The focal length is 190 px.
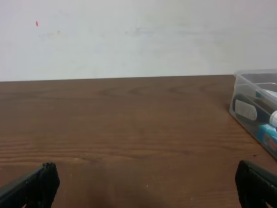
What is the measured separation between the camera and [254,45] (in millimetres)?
591

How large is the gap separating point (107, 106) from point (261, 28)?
20.78 inches

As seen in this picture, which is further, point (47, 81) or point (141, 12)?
point (47, 81)

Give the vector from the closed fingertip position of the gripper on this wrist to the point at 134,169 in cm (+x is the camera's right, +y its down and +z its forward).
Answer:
(-0.7, 7.1, 20.7)

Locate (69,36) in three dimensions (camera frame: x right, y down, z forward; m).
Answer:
(-0.197, -0.191, 0.536)

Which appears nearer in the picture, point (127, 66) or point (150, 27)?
point (150, 27)

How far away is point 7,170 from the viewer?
298mm

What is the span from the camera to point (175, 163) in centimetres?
31.2

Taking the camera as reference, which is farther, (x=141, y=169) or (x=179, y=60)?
(x=179, y=60)

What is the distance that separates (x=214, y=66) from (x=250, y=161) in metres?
0.381

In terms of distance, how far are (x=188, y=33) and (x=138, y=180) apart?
1.480ft

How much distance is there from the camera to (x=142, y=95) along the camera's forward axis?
0.514 metres

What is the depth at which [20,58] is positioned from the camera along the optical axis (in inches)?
21.86

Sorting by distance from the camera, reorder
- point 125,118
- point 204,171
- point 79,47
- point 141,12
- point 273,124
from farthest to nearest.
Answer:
1. point 79,47
2. point 141,12
3. point 125,118
4. point 273,124
5. point 204,171

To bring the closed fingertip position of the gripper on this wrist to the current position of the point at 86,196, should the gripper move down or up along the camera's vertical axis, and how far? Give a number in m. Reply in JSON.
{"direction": "down", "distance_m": 0.095}

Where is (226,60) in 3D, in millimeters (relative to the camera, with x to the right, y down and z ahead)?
(291, -144, 610)

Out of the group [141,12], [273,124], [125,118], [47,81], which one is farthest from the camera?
[47,81]

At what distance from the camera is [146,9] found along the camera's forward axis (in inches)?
20.30

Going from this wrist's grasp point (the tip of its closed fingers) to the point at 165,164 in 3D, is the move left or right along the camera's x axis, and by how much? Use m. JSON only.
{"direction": "right", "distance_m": 0.043}

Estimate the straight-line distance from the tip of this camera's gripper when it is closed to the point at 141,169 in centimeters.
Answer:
21.8

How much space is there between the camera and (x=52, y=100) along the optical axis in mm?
487

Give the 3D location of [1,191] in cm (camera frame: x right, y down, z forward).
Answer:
(-4.7, 3.0, 6.5)

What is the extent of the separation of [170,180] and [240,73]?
0.281m

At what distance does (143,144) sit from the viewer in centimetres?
35.1

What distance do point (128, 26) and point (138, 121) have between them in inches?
11.32

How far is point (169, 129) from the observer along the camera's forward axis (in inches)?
15.37

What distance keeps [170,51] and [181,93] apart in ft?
0.478
